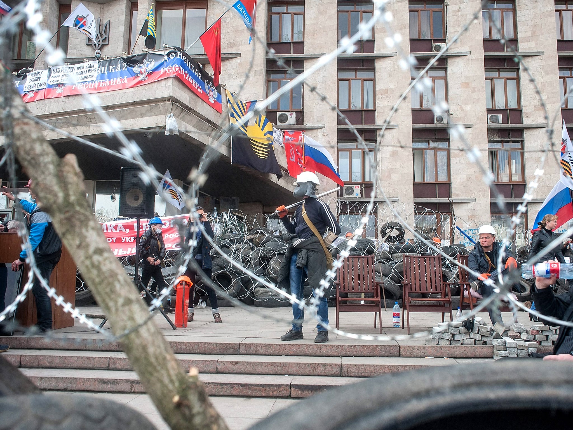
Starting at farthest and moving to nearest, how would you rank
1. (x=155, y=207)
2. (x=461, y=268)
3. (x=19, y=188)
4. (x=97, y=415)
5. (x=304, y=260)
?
1. (x=155, y=207)
2. (x=19, y=188)
3. (x=461, y=268)
4. (x=304, y=260)
5. (x=97, y=415)

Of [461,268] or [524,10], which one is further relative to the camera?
[524,10]

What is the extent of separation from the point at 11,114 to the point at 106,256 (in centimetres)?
72

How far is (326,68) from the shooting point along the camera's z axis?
21.4 meters

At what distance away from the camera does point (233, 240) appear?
11812 mm

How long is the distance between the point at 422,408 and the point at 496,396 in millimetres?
214

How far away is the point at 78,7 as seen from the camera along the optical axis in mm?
14656

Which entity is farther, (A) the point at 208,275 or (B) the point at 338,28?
(B) the point at 338,28

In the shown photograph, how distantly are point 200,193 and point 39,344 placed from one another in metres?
14.8

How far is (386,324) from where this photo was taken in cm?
740

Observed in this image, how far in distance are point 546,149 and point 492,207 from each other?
782 inches

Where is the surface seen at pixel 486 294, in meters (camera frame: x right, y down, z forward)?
(2.82, 1.11, 6.06)

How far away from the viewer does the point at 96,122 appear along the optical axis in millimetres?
13055

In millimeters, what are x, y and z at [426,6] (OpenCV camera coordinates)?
(7436, -11084, 22859)

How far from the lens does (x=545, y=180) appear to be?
20.5 m

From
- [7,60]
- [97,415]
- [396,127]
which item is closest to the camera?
[97,415]

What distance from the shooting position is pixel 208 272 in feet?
26.8

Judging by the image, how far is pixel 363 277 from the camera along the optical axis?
22.4 ft

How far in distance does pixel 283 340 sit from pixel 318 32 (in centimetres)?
2009

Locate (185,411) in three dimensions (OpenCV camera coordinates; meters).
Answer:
(-0.36, 0.70, 1.54)

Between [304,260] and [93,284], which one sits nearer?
[93,284]

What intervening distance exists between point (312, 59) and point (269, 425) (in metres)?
23.0

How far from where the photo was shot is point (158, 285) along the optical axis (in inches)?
326
